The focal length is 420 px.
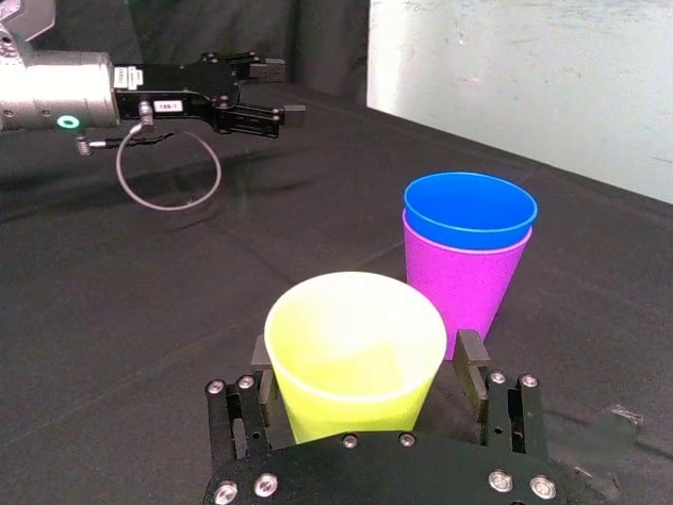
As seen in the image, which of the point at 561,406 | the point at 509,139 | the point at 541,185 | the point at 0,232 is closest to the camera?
the point at 561,406

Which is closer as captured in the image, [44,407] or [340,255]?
[44,407]

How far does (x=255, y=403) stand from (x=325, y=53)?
855 mm

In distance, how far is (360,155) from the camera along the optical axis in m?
0.508

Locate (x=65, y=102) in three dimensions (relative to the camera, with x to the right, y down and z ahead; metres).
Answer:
(-0.199, -0.110, 0.308)

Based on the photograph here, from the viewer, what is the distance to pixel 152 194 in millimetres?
426

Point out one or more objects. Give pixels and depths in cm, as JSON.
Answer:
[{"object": "yellow-green cup", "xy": [351, 348], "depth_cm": 18.3}]

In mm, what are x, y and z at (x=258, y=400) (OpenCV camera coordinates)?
(-28, 54, 152)

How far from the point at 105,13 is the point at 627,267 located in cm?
75.7

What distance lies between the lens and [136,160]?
50.6cm

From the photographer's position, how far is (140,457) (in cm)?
19.4

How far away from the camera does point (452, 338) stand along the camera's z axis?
0.224m

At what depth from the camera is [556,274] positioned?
12.01 inches

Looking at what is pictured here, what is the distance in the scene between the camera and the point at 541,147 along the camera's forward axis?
748 millimetres

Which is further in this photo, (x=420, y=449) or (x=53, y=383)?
(x=53, y=383)

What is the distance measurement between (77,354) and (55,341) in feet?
0.073

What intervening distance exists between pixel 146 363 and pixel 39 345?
2.88 inches

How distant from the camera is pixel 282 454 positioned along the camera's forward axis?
0.119 m
